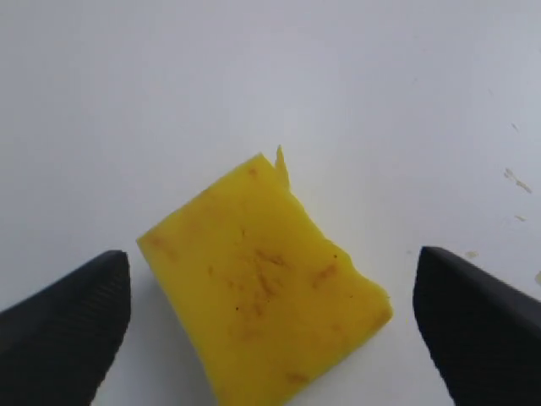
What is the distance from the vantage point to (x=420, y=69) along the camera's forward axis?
12.81 inches

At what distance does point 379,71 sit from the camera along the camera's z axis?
1.091ft

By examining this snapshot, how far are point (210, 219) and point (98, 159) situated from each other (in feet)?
0.543

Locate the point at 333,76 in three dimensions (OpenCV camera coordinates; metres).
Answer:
(0.053, -0.088, 0.341)

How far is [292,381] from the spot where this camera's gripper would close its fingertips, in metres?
0.111

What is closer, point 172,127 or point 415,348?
point 415,348

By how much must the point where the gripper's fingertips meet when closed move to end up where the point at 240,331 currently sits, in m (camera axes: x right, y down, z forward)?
(-0.017, 0.046, 0.102)

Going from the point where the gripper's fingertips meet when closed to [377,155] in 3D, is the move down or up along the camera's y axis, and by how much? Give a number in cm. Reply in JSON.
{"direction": "up", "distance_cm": 5.3}

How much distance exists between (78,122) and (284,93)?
0.191m

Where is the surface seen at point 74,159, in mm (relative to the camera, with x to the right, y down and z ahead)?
(-170, -22, 367)

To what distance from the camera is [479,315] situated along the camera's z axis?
0.273 feet

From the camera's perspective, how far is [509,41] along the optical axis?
318 mm

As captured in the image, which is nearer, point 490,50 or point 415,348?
point 415,348

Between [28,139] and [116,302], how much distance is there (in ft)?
1.131

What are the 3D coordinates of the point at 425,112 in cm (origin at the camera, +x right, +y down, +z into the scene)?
(11.6, -5.3, 31.1)

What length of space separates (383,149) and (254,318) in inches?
6.27

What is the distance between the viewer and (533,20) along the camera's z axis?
32.0 cm

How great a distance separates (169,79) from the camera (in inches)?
14.82

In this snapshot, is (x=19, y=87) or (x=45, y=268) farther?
(x=19, y=87)

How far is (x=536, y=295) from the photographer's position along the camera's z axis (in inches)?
10.02

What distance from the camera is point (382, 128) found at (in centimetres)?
31.4

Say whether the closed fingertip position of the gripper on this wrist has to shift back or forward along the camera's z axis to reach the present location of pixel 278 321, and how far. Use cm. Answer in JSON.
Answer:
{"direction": "forward", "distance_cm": 10.0}

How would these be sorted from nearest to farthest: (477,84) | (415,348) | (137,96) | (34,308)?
(34,308), (415,348), (477,84), (137,96)

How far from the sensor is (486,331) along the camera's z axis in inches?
3.18

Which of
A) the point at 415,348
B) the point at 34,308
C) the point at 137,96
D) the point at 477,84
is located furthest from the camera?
the point at 137,96

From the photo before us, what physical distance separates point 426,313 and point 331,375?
0.579 feet
